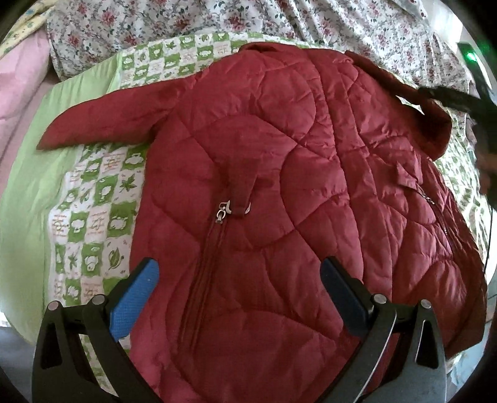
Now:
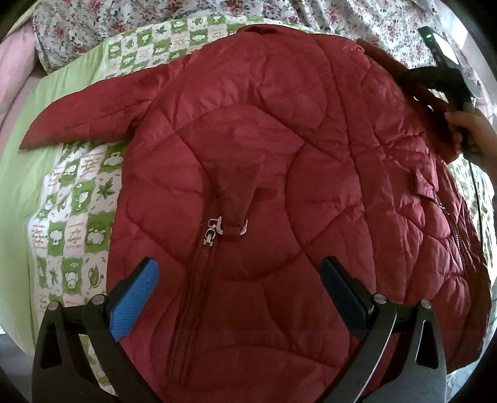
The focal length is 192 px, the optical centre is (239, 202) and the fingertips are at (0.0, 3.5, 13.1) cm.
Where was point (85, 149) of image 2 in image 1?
[107, 150]
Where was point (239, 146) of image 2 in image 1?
[243, 146]
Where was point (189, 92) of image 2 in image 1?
[202, 103]
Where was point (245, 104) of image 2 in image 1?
[247, 114]
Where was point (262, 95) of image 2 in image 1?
[261, 106]
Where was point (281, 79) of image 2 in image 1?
[277, 92]
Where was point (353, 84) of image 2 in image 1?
[341, 93]
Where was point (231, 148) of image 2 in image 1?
[237, 148]
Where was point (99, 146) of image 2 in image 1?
[120, 147]
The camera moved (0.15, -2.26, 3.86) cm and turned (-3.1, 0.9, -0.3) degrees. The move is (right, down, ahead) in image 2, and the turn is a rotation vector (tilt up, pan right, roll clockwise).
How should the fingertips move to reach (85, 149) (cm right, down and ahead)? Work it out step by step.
Same point in image 1: (107, 150)
Lens distortion: too large to triangulate
Estimated depth ≈ 20.3 cm
Right of the camera ≈ -22.2 cm
Down from the camera ≈ -7.7 cm
From the fingertips = (right, down, depth) - fingertips = (-22.2, -7.7, 20.3) - (0.0, 3.5, 13.1) = (-22.2, -11.2, 7.2) cm
Between the fingers? no
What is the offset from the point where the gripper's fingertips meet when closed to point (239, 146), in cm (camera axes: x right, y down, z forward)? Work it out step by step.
Same point in image 1: (243, 146)
Lens distortion: small
With the camera's turn undone = (243, 146) rotated by (3.1, -0.9, 0.3) degrees = (240, 135)
Shift in y = 135 - 146 = -11 px
Pixels from centre = 135 - 202 = -67 px
Depth = (focal length * move down - pixels from centre * move ahead) / shift = (192 * (-2.26) - (-67) * 3.86) / (-11) = (-433.92 - (-258.62)) / (-11) = -175.3 / (-11) = 15.9 cm
Right of the camera ≈ 0.0 cm
Down from the camera ≈ -4.8 cm
From the fingertips = (right, down, depth) - fingertips = (0.0, -4.8, 15.9) - (0.0, 3.5, 13.1) = (0.0, -8.3, 2.8) cm
Between the fingers? no
